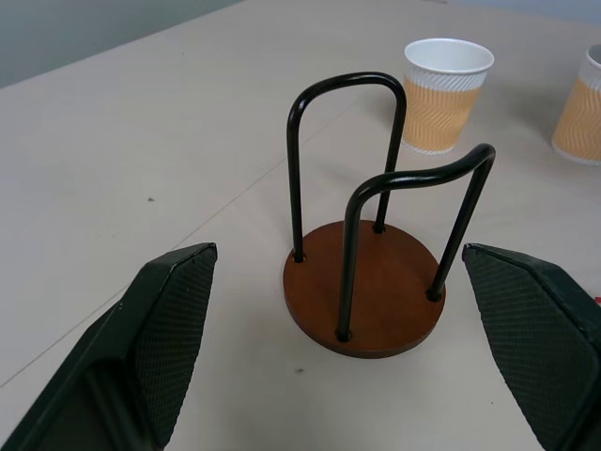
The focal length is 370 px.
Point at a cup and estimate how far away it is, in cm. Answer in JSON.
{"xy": [445, 77], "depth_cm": 29.6}
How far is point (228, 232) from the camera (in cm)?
29.5
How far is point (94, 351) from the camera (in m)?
0.058
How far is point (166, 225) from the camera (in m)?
0.304
